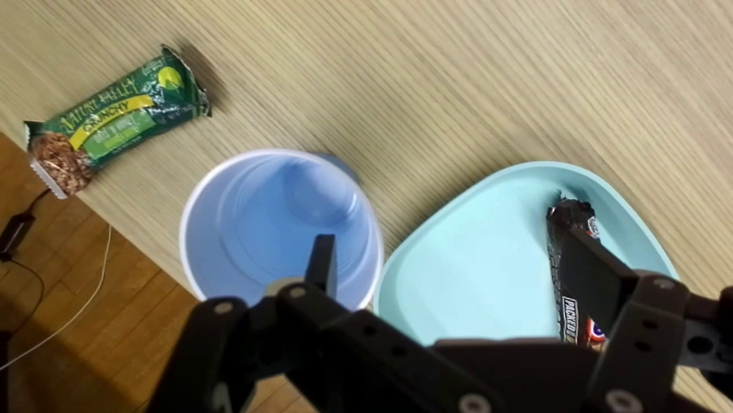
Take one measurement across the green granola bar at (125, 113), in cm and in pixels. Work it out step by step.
Physical span ≈ 12.8 cm
Edge pixels: (32, 167), (193, 75)
Span in the image = sqrt((193 - 32)^2 + (167 - 75)^2) = 185 px
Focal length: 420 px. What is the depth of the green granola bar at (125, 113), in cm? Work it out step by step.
Distance = focal length * physical span / span in the image = 420 * 12.8 / 185 = 29.1 cm
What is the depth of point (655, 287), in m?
0.12
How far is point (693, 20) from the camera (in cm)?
26.4
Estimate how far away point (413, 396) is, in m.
0.07
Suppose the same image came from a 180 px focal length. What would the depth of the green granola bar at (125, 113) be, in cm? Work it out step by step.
Distance = focal length * physical span / span in the image = 180 * 12.8 / 185 = 12.5 cm
